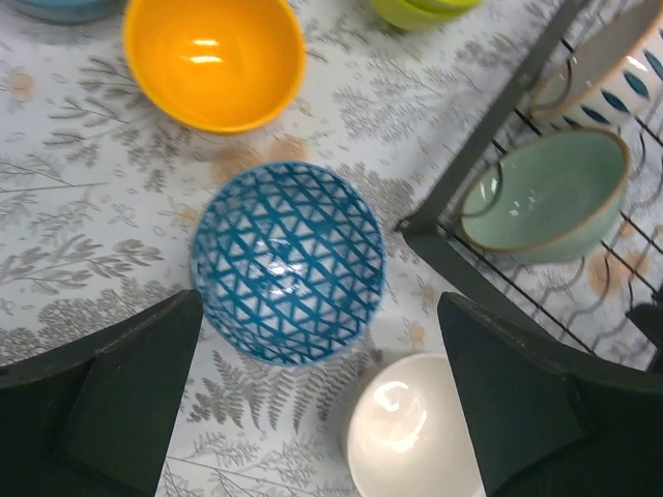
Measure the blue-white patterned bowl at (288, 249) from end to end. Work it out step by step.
Actual size ≈ 11.5 cm
Edges: (288, 163), (288, 364)
Size in the image = 364 − 163 = 201 px
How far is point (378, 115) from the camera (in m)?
0.344
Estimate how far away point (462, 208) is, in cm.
34.3
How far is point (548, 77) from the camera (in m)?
0.387
